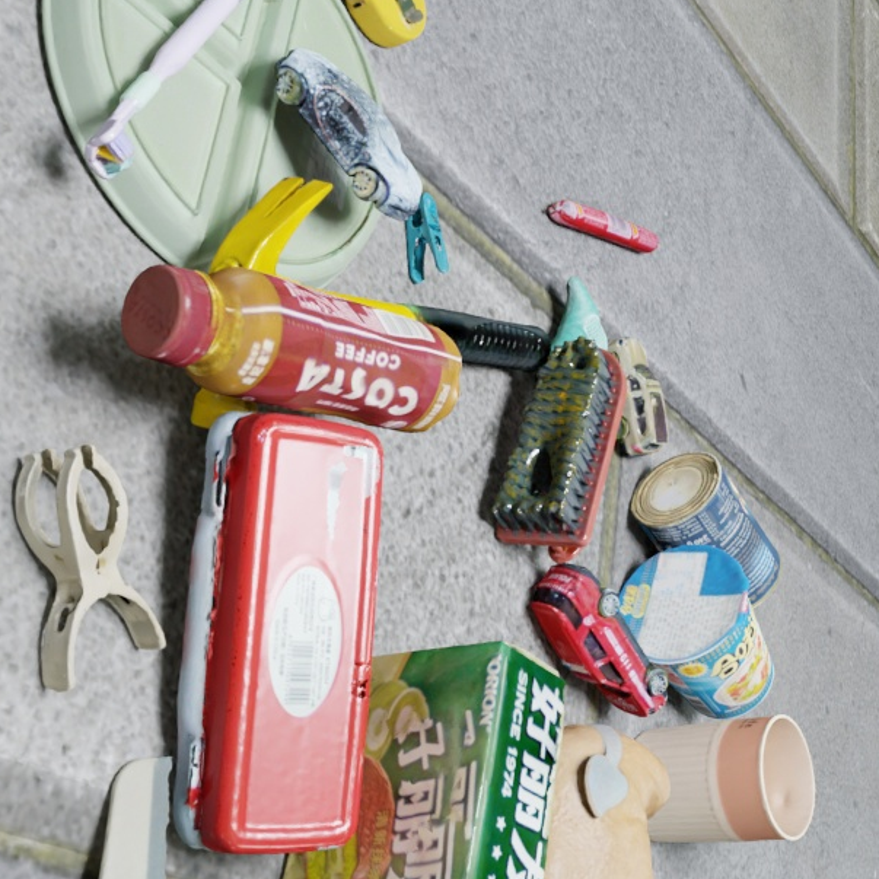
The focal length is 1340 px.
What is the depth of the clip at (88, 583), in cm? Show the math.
Endpoints: (28, 455), (67, 690)
Actual span ≈ 10.1 cm
Span in pixels = √((67 - 28)² + (690 - 455)²) = 238 px
Distance = focal length · actual span / span in pixels = 1340 · 10.1 / 238 = 56.9 cm
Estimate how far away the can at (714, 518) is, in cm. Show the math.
Endpoints: (655, 467), (765, 596)
Actual span ≈ 12.8 cm
Span in pixels = √((765 - 655)² + (596 - 467)²) = 170 px
Distance = focal length · actual span / span in pixels = 1340 · 12.8 / 170 = 100.9 cm
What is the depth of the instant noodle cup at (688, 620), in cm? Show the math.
Endpoints: (661, 552), (742, 715)
Actual span ≈ 13.1 cm
Span in pixels = √((742 - 661)² + (715 - 552)²) = 182 px
Distance = focal length · actual span / span in pixels = 1340 · 13.1 / 182 = 96.5 cm
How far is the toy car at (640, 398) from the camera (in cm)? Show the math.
Endpoints: (632, 338), (643, 456)
Actual span ≈ 8.8 cm
Span in pixels = √((643 - 632)² + (456 - 338)²) = 119 px
Distance = focal length · actual span / span in pixels = 1340 · 8.8 / 119 = 99.1 cm
